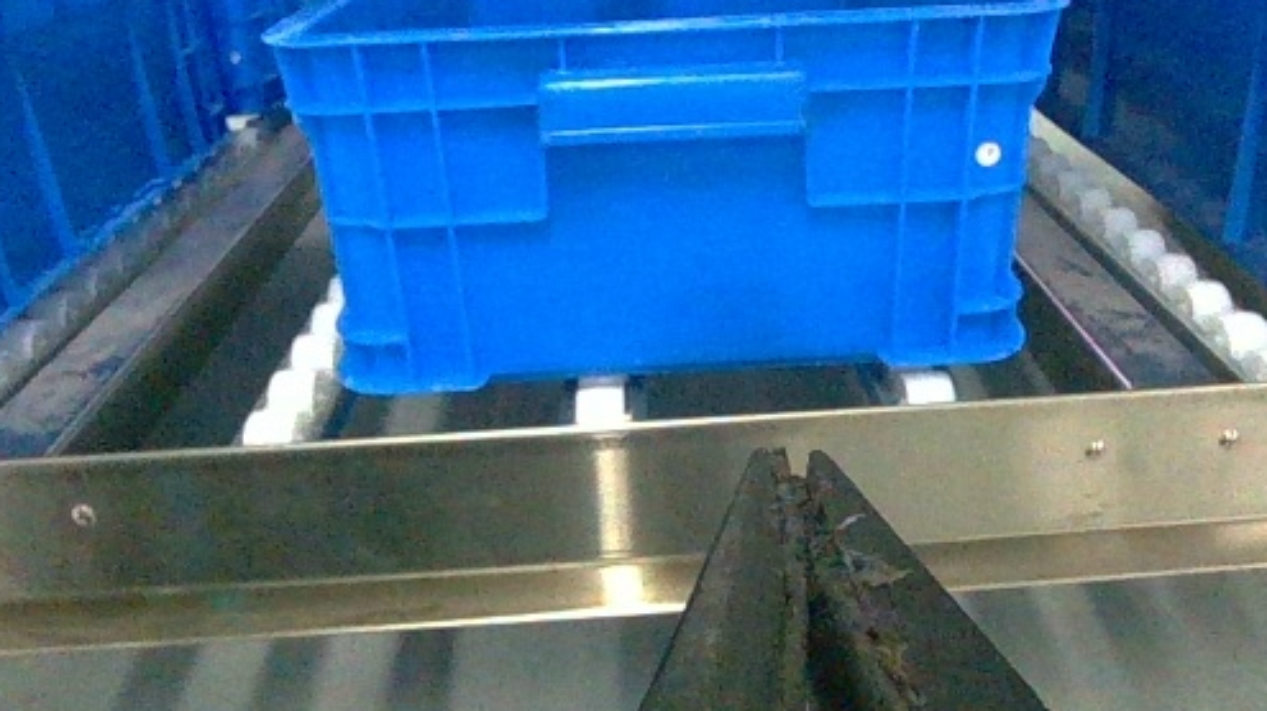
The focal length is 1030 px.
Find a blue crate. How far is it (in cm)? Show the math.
Pixel: (717, 139)
Endpoints: (317, 161), (1028, 124)
Span in the image = sqrt((1028 - 317)**2 + (161 - 124)**2) = 712 px
Actual span ~ 29.1 cm
Distance from the camera = focal length * actual span / span in the image = 1030 * 29.1 / 712 = 42.1 cm
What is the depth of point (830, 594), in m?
0.079
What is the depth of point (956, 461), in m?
0.414
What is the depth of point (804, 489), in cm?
9.3
